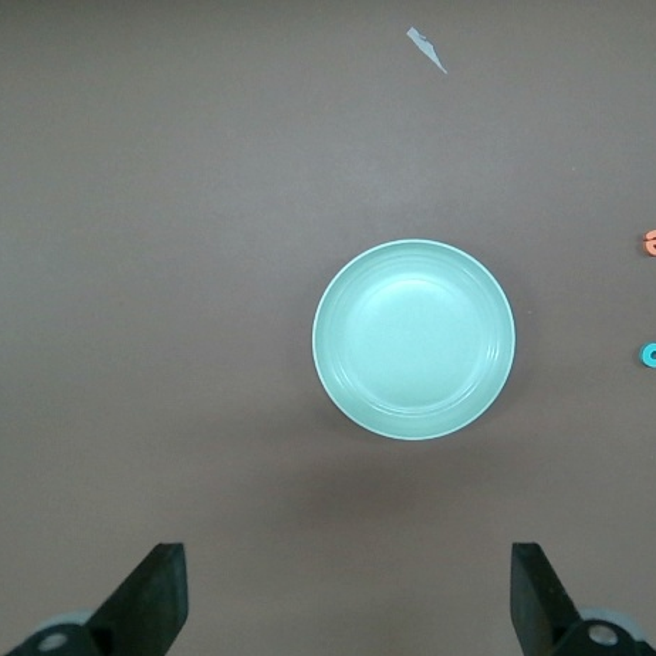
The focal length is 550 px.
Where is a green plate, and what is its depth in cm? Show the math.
Pixel: (413, 341)
Endpoints: (313, 340), (514, 340)
Apparent size = 514 - 313 = 201 px
Real size ≈ 19.6 cm
Distance from the camera = focal length * real size / apparent size = 550 * 19.6 / 201 = 53.6 cm
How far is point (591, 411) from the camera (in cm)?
57.3
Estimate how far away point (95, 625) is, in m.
0.114
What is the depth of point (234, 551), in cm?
58.7
